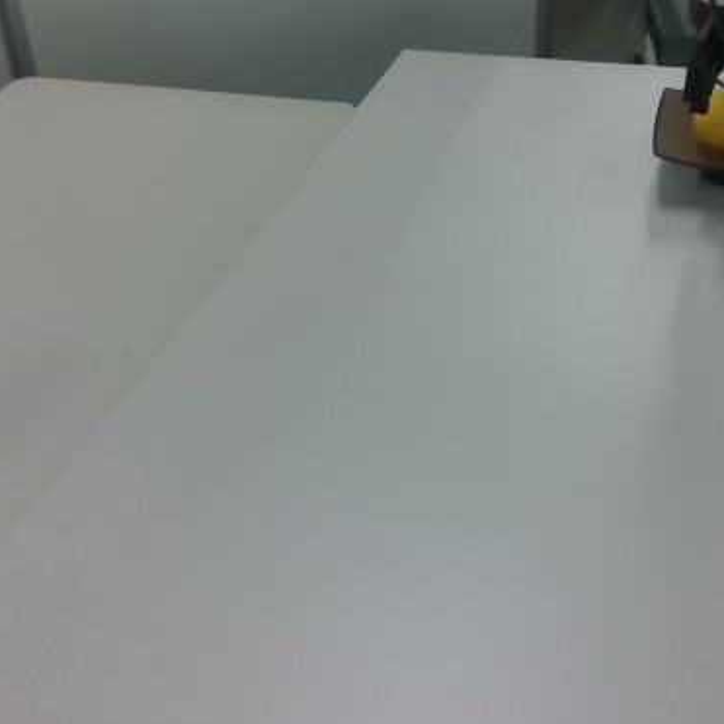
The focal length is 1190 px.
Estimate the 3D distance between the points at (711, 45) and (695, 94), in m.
0.06
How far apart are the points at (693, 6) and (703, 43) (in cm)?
4.6
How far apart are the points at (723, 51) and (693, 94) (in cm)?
5.6
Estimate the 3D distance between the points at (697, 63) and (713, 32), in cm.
3.6
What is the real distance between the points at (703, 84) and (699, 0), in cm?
9.6
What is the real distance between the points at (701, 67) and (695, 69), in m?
0.008
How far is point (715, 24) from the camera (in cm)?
131.0
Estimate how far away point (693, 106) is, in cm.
141.0
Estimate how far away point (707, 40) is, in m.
1.33
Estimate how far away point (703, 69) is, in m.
1.33
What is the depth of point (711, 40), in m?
1.33
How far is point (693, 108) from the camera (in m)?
1.41
